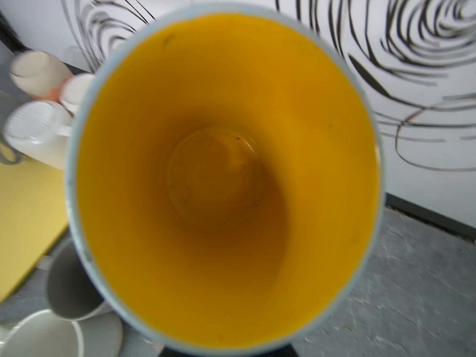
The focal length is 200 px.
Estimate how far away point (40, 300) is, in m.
0.297
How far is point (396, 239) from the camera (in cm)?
31.5
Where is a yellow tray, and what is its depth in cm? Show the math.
Position in the image: (6, 202)
Edges: (7, 165), (7, 295)
Size in pixels = 295 − 165 = 130 px
Real size ≈ 22.9 cm
Distance = focal length × real size ÷ size in pixels = 200 × 22.9 ÷ 130 = 35.2 cm
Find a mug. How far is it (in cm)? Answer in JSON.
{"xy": [43, 336], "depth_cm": 23.2}
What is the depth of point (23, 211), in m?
0.353
